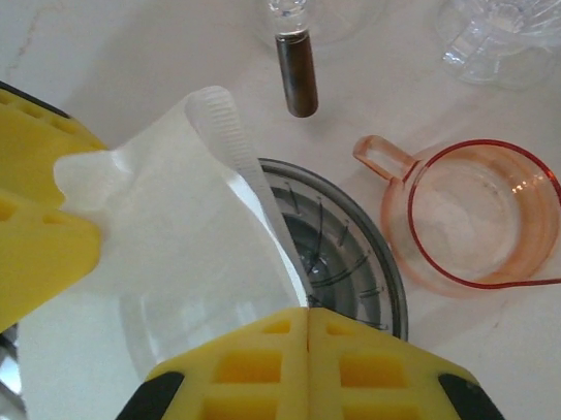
### Please report the left/right offset of the coffee filter seen at (x=182, y=215) from the gripper.
left: 3.8 centimetres

### Should the end effector go left or right so it's aligned with the orange cup seen at (x=481, y=210)?
right

### From the camera, how far is the orange cup seen at (x=481, y=210)?
28.1 centimetres

### Distance from the jaw tips to the coffee filter seen at (x=182, y=215) along the approach axis?
3.6 centimetres

